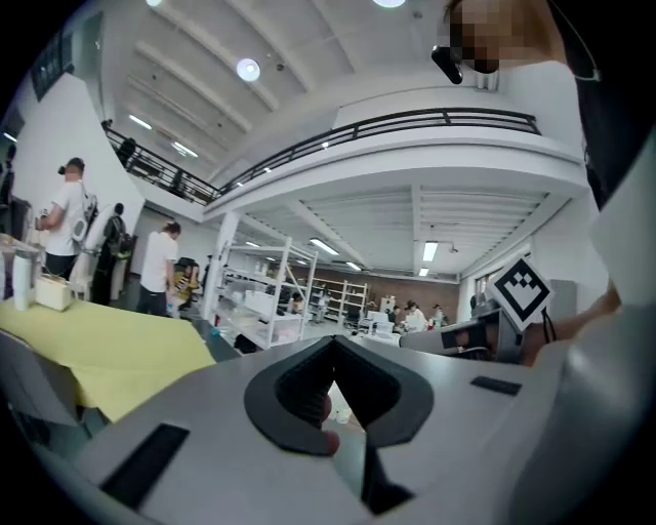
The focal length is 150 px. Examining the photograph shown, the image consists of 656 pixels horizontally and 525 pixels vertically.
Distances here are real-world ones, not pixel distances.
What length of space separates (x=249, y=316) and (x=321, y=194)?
2.106 m

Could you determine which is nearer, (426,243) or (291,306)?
(291,306)

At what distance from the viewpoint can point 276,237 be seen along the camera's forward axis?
470.7 cm

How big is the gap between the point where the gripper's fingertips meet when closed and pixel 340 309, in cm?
596.1

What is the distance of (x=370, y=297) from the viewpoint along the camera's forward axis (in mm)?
5936

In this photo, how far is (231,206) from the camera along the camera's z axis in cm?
298.0

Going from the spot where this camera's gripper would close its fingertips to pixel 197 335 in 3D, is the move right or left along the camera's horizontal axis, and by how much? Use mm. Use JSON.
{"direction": "left", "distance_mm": 831}

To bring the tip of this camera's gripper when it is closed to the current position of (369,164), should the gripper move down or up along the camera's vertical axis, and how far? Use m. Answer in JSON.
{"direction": "up", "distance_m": 1.029}

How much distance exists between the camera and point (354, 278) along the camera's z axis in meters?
6.032

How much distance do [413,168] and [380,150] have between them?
0.427 meters

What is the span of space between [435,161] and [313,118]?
3.442 metres

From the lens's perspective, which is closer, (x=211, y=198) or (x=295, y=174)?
(x=295, y=174)

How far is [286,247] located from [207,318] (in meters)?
2.518

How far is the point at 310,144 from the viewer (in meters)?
2.564

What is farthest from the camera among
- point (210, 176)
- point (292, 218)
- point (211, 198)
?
point (210, 176)

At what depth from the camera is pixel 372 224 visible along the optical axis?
3076mm

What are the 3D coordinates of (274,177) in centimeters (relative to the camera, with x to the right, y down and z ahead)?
(-88.3, -125.2, 215.7)

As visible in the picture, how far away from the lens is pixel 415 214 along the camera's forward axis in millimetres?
2019

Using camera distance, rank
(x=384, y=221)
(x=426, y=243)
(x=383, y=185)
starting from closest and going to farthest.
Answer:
(x=383, y=185), (x=426, y=243), (x=384, y=221)

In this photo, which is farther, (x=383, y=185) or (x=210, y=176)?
(x=210, y=176)

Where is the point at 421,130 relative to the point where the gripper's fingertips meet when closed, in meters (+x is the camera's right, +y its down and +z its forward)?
(0.868, -1.301, 1.013)

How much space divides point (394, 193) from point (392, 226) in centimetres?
103.2

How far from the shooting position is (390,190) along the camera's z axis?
198.9 centimetres

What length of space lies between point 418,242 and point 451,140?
2.117 m

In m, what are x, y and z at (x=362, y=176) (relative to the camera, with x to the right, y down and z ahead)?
(0.320, -0.855, 1.489)

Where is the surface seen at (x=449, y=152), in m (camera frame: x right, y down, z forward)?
(1.072, -0.973, 1.041)

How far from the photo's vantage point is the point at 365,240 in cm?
403.4
